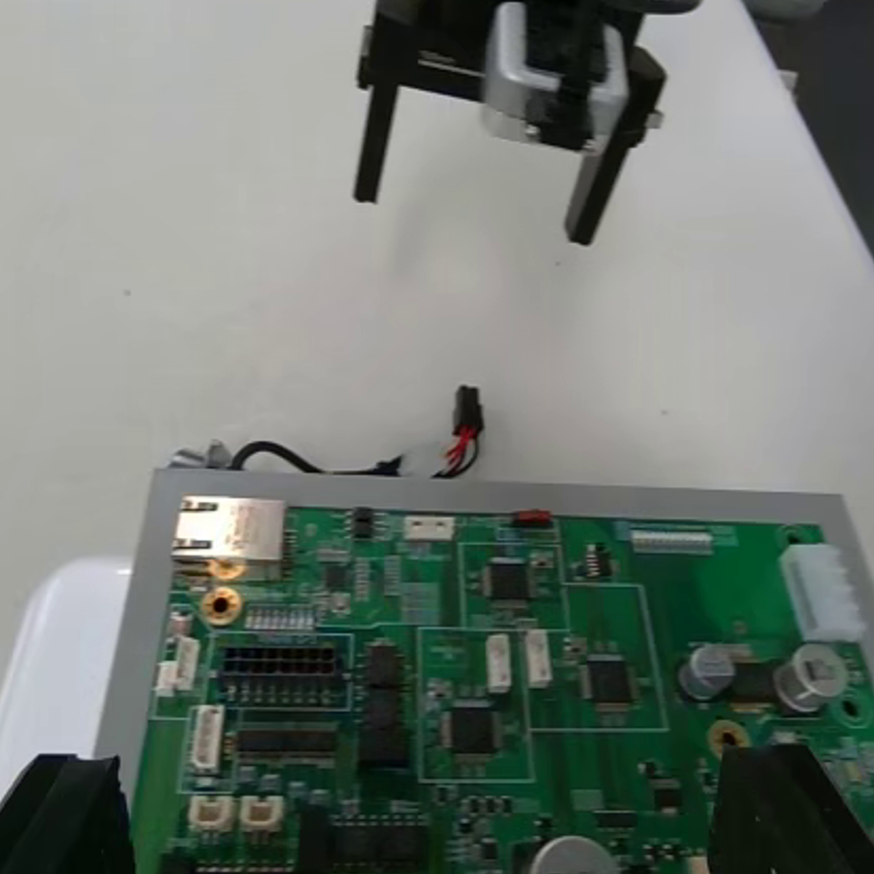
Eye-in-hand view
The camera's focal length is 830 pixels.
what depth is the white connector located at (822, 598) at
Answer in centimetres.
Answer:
20.6 cm
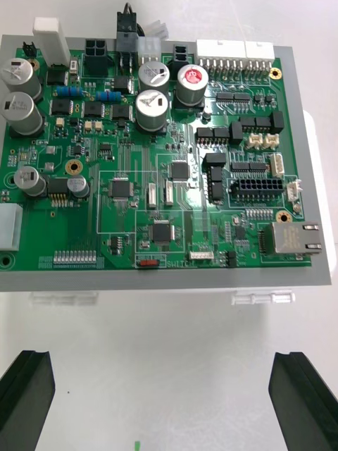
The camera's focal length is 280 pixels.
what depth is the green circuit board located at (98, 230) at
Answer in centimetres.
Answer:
14.7 cm
